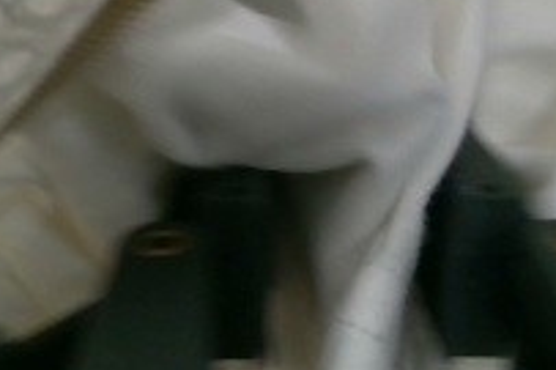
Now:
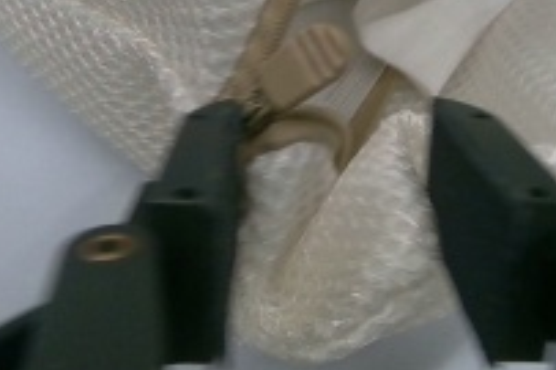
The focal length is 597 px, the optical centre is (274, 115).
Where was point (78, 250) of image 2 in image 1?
on the gripper
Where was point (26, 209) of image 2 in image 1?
out of view
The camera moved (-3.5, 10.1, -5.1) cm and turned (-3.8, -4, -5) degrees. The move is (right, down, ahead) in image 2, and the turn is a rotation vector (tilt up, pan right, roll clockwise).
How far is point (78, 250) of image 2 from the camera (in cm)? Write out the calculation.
Same point in image 1: it moves with the camera, so can't triangulate
Depth ~ 6.9 cm
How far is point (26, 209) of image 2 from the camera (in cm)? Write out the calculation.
Same point in image 1: out of view, so can't triangulate
Depth ~ 14.7 cm
